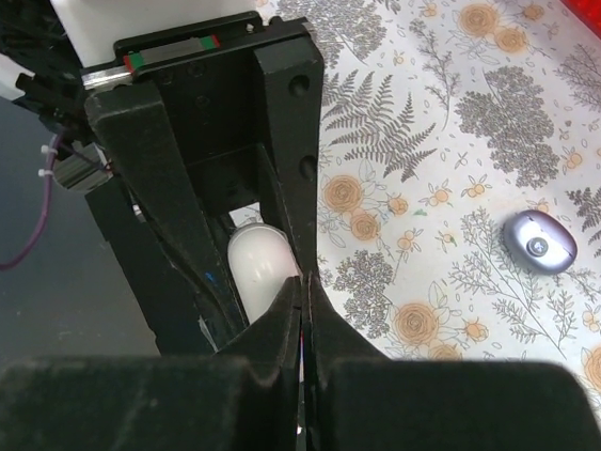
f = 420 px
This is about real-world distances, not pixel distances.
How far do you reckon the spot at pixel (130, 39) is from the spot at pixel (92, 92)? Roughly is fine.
21mm.

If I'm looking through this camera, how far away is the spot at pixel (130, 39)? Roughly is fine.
132mm.

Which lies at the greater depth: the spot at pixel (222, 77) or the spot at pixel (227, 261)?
The spot at pixel (227, 261).

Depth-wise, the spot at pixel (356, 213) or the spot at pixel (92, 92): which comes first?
The spot at pixel (92, 92).

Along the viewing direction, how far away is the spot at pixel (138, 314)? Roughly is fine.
449mm.

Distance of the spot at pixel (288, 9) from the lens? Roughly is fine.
487mm.

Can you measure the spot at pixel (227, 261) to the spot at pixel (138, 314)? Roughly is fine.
329mm.

